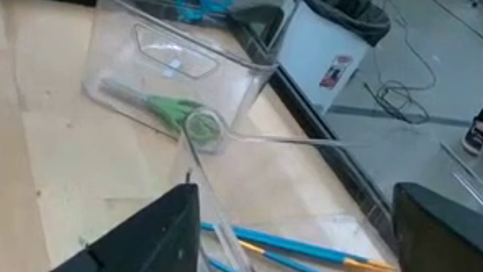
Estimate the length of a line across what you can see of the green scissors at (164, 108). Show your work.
Physical size ≈ 12.6 cm
Opposite edges: (101, 79), (223, 135)
Size in the image = √((223 - 101)² + (135 - 79)²) = 134 px
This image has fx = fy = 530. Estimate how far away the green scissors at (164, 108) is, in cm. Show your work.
Depth = focal length × physical size / size in the image = 530 × 12.6 / 134 = 49.8 cm
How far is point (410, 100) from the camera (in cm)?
319.2
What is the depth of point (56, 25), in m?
0.58
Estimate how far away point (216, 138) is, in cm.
51.5
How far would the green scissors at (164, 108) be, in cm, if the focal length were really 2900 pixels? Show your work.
Depth = focal length × physical size / size in the image = 2900 × 12.6 / 134 = 272.7 cm
